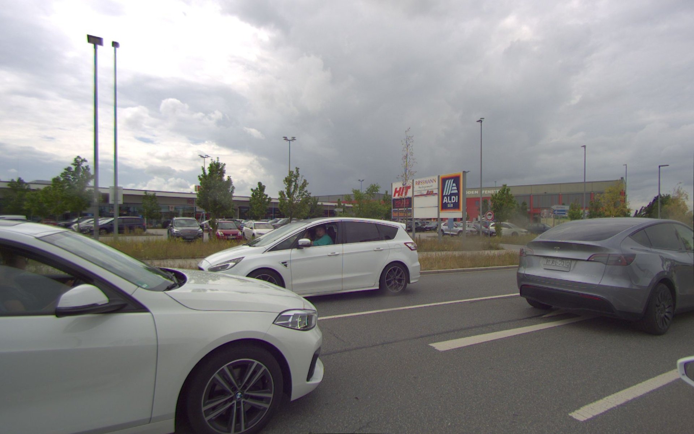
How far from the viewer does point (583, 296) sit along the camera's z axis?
496 cm

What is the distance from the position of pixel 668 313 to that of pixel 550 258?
2543 mm

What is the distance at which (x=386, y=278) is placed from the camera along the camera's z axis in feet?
24.7

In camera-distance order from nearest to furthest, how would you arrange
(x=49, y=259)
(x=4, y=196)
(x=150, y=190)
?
(x=49, y=259), (x=4, y=196), (x=150, y=190)

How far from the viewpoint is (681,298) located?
620cm

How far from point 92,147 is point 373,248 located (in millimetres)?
10731

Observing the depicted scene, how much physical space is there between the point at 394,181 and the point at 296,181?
337 inches

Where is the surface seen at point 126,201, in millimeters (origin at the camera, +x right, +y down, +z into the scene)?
(-39988, -3136, 63860)

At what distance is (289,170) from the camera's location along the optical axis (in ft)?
76.9

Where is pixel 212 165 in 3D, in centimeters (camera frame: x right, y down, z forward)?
(-806, -306, 2096)

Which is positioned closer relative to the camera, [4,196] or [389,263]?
[389,263]

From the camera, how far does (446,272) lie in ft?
36.9

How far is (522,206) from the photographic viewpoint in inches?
3041

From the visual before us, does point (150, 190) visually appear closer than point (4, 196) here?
No

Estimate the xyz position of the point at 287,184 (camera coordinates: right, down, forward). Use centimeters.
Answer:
(-408, -216, 2318)

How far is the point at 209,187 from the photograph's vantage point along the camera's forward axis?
20536 millimetres

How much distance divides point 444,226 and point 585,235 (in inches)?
1240

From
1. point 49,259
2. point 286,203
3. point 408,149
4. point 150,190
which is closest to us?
point 49,259

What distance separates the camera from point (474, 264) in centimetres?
1287

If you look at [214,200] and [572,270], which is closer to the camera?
[572,270]

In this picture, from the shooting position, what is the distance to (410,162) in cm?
2047

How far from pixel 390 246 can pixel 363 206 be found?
10521 millimetres

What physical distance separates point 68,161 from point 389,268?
109ft
